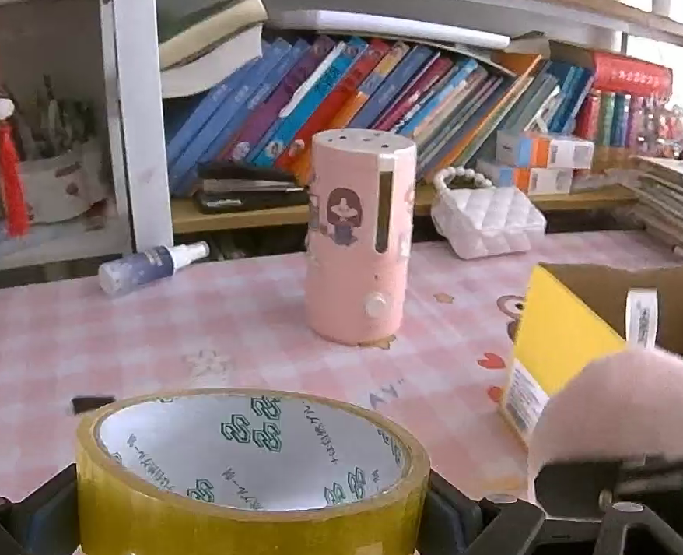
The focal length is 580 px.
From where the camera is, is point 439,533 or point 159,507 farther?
point 439,533

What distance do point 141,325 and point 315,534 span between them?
43.2 centimetres

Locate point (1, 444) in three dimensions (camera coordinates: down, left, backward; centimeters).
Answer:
(11.2, 22.9, -33.5)

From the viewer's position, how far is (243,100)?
0.64 meters

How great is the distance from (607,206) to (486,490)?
62.7cm

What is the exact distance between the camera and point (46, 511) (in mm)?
93

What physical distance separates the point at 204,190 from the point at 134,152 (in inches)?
4.29

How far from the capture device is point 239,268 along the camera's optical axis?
59.4cm

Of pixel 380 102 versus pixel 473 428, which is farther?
pixel 380 102

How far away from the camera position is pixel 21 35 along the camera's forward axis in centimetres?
67.1

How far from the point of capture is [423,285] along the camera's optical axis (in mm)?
590

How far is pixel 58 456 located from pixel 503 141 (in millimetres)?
666

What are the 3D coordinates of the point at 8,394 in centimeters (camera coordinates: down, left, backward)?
(8.6, 25.1, -38.3)

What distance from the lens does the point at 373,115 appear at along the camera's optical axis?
0.70 metres

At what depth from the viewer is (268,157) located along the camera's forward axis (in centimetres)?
67.9

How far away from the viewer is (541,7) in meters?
0.75

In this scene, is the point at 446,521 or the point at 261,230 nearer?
the point at 446,521

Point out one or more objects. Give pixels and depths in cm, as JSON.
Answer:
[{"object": "spray bottle", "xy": [152, 264], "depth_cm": 54.3}, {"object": "pink checked table", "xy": [90, 353], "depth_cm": 44.2}, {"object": "white quilted purse", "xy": [485, 217], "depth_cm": 64.8}, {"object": "tall pink cylinder", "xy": [359, 235], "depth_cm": 44.0}]
